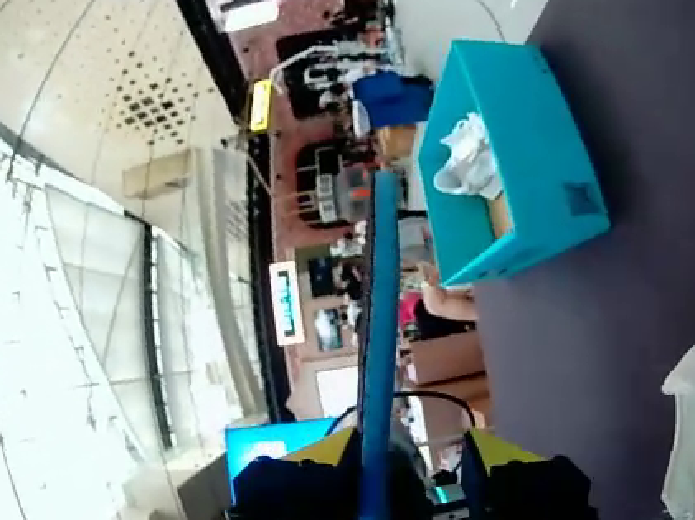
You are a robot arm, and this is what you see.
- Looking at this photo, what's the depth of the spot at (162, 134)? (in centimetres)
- 589.6 centimetres.
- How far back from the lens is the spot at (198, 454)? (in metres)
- 5.086 metres.
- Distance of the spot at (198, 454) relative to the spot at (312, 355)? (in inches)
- 119.4 inches.
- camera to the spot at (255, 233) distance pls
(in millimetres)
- 7200 millimetres.
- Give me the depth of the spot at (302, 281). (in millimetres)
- 7054 millimetres.
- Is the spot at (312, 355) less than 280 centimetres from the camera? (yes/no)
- No.
